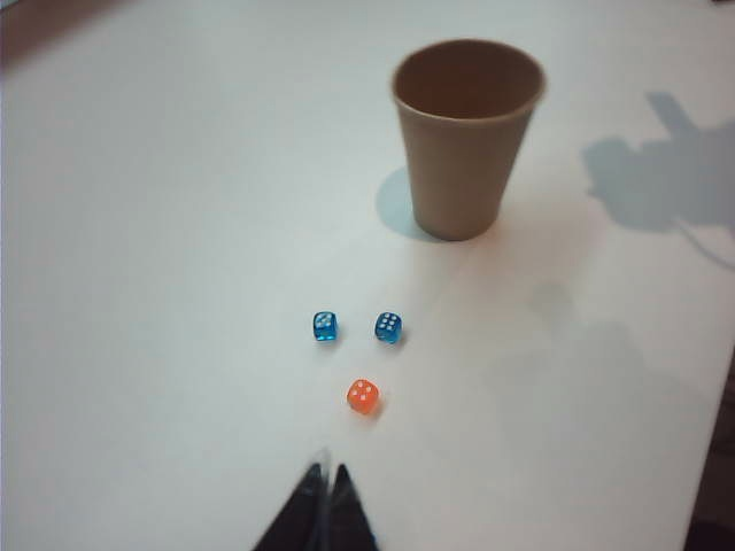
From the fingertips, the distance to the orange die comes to 15.4 centimeters.
